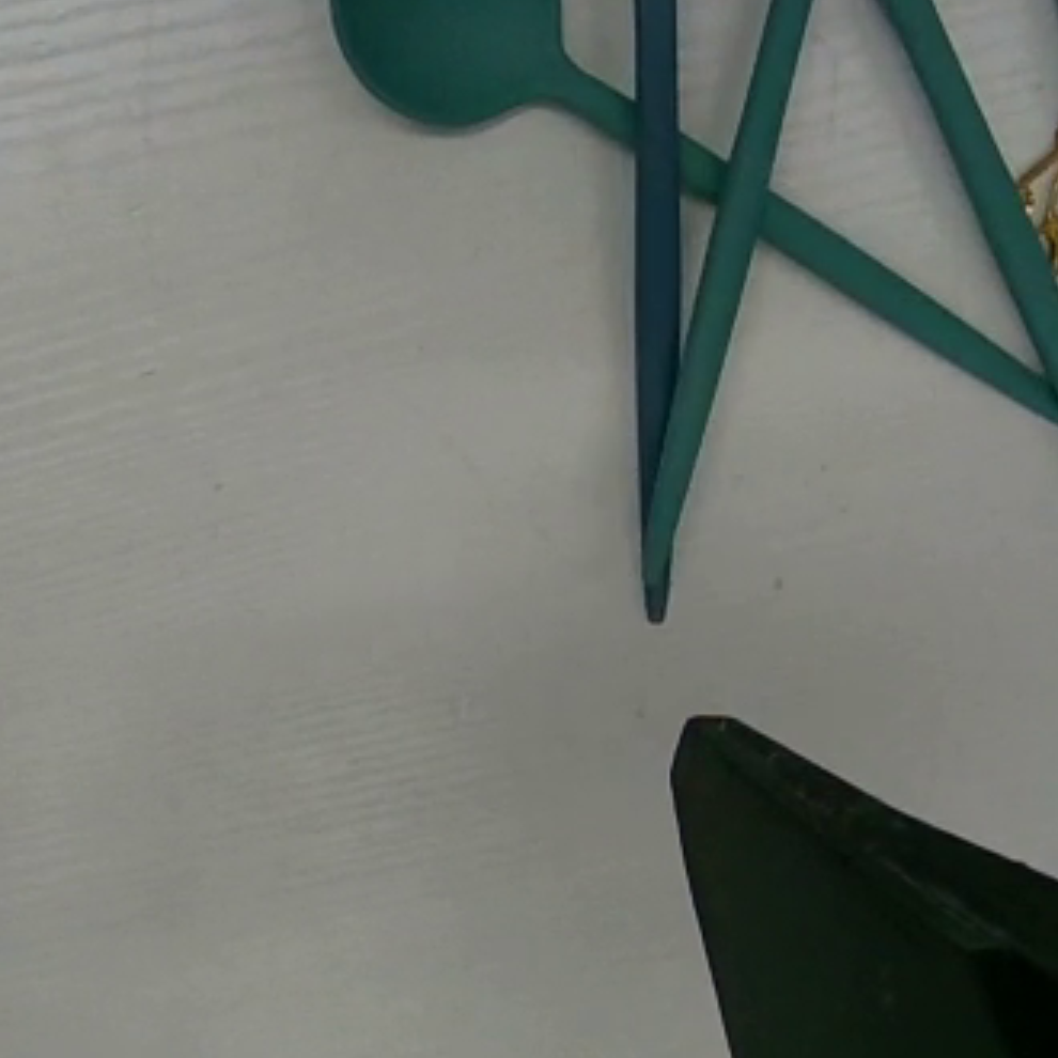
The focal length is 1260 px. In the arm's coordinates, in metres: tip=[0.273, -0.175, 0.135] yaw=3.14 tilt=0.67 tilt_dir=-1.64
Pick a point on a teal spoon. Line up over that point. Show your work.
Teal spoon: at (447, 1)
Where the gripper would land: (307, 563)
Gap right in the picture: about 0.026 m
Gap up in the picture: about 0.104 m
Picture right, in the arm's axes = (cos(yaw), sin(yaw)) = (cos(3.14), sin(3.14)) = (-1.000, 0.002)
Picture up, in the arm's axes = (-sin(yaw), cos(yaw)) = (-0.002, -1.000)
Move = gap right * picture right + gap up * picture up = 0.026 * (-1.000, 0.002) + 0.104 * (-0.002, -1.000) = (-0.026, -0.104) m
New position = tip + move = (0.273, -0.175) + (-0.026, -0.104) = (0.247, -0.279) m
Length of the move = sqrt((-0.026)^2 + (-0.104)^2) = 0.107 m
Lined up to begin with (within 0.02 m)? 0.107 >= 0.02, so no
